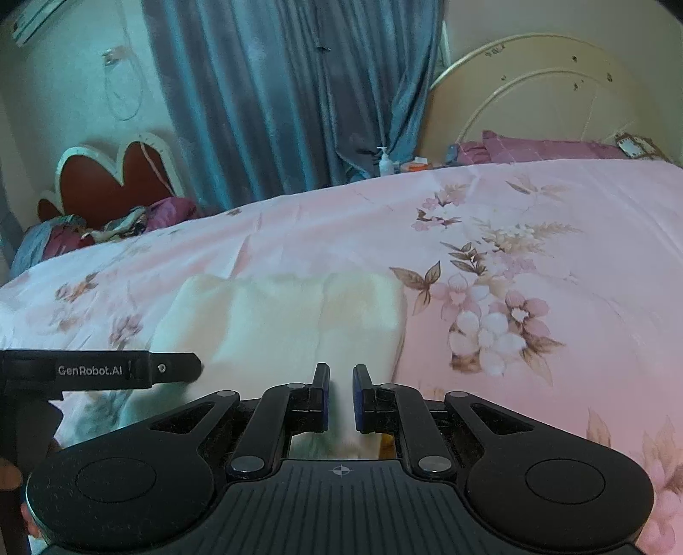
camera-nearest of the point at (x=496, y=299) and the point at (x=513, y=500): point at (x=513, y=500)
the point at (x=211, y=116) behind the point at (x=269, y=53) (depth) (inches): 7
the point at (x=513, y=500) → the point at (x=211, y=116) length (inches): 64
